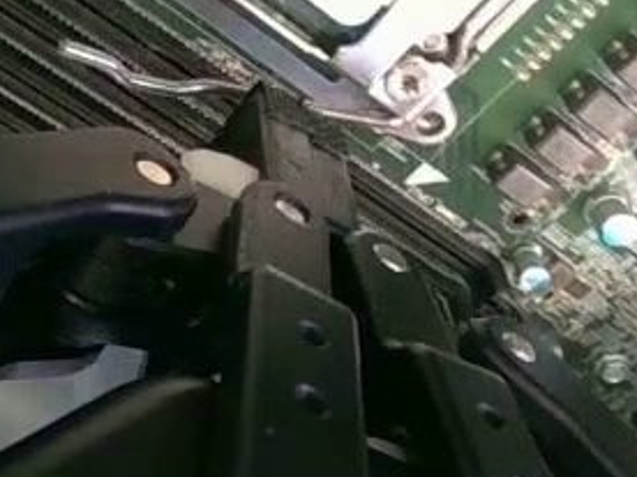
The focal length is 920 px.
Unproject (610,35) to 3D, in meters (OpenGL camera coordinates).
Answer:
(0.055, 0.039, -0.178)

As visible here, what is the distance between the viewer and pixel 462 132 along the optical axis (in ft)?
0.61

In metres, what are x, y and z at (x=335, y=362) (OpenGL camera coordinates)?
(0.002, -0.013, -0.094)

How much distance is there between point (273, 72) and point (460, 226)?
5.6 centimetres

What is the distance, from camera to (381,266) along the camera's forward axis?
0.13 meters

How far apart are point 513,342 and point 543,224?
0.08 meters

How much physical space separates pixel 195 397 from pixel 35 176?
3.1 cm

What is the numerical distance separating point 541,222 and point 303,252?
98 mm

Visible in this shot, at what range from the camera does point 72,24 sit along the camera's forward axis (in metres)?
0.16

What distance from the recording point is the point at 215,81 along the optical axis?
0.574 ft

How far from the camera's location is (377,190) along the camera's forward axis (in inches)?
7.53

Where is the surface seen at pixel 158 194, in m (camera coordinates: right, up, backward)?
(-0.020, 0.005, -0.110)

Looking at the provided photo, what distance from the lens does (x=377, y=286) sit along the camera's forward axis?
0.12 meters

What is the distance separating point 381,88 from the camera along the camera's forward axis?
0.573 ft

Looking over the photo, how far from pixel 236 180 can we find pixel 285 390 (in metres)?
0.05

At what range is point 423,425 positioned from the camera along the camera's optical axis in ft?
0.33

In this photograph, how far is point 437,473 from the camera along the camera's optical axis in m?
0.09
